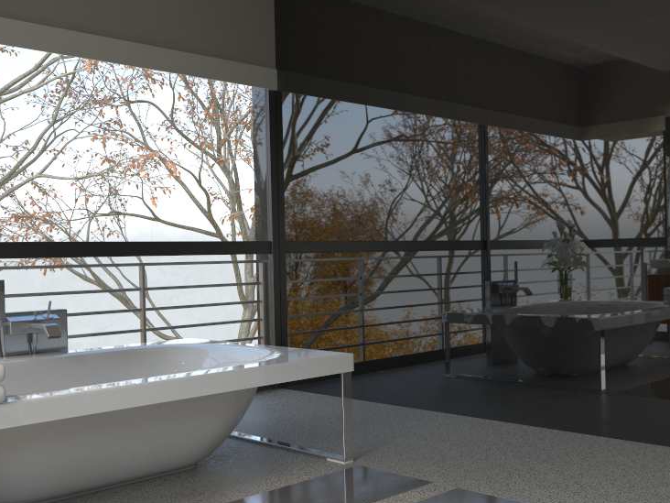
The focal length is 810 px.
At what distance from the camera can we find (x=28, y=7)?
467 cm

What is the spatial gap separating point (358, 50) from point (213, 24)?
1033mm

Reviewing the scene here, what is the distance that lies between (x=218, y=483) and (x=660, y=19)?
2.98 metres

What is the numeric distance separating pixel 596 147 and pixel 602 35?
0.56 meters

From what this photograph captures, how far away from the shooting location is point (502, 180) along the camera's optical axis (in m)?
4.56

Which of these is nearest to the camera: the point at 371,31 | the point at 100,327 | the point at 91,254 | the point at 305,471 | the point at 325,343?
the point at 305,471

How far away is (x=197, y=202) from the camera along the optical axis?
18700mm

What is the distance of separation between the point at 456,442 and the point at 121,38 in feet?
10.4

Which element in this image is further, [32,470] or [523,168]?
[523,168]

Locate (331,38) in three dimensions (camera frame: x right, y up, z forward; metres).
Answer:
(-0.02, 1.45, 5.53)

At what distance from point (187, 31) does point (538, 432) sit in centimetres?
338

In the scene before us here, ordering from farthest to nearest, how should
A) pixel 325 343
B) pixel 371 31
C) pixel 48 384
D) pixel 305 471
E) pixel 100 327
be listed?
pixel 100 327 > pixel 325 343 > pixel 371 31 > pixel 48 384 > pixel 305 471

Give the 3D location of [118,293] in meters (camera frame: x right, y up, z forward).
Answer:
(-5.29, -1.03, 19.84)

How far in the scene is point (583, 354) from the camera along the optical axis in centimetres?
421

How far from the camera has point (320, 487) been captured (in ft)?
11.0

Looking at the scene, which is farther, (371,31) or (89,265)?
(89,265)

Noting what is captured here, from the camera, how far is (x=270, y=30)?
19.4 ft

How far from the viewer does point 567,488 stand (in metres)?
3.25

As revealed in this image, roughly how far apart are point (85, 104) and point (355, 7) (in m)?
14.0

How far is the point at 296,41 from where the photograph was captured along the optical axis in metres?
5.79

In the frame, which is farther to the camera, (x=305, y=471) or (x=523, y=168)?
(x=523, y=168)

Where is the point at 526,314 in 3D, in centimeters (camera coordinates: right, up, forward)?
(106, -35, 446)

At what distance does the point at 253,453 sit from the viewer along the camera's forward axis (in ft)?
13.0
